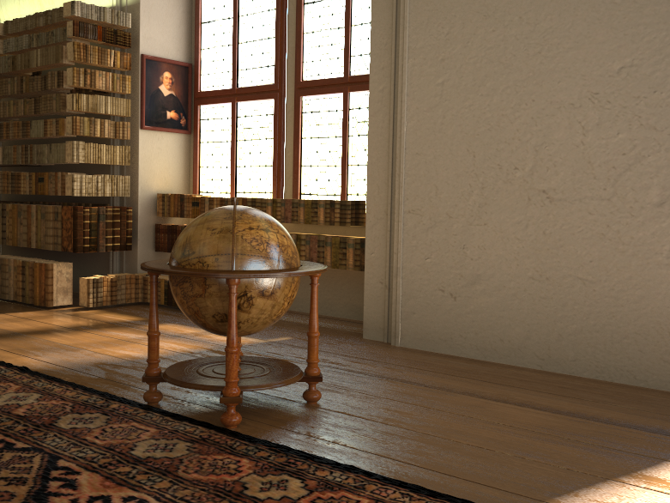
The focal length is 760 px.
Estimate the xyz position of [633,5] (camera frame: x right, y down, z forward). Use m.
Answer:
(2.38, -1.96, 6.03)

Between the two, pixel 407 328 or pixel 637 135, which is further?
pixel 407 328

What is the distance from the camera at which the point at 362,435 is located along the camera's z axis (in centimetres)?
469

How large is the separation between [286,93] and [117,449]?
6.35 m

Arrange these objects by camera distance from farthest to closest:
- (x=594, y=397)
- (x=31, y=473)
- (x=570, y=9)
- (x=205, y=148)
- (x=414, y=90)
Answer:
(x=205, y=148), (x=414, y=90), (x=570, y=9), (x=594, y=397), (x=31, y=473)

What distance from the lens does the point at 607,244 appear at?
245 inches

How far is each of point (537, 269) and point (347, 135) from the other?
3.29m

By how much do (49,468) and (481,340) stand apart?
4.17 m

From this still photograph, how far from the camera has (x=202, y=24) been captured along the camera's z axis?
10669 millimetres

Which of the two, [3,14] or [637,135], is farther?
[3,14]

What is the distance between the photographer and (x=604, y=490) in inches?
153

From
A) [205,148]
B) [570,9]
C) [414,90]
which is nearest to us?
[570,9]

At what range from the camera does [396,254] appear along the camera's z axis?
7.56 m

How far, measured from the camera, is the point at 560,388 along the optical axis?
6.00 m

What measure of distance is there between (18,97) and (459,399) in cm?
815

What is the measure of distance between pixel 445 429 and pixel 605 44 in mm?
3461

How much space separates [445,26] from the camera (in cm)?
711

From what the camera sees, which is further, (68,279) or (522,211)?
(68,279)

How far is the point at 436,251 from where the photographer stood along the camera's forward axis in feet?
23.9

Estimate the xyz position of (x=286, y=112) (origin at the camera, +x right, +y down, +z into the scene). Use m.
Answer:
(-0.62, -1.78, 9.75)

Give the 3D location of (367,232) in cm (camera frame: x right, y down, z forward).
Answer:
(34, -20, 789)

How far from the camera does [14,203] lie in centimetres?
1134

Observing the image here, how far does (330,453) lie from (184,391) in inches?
66.9
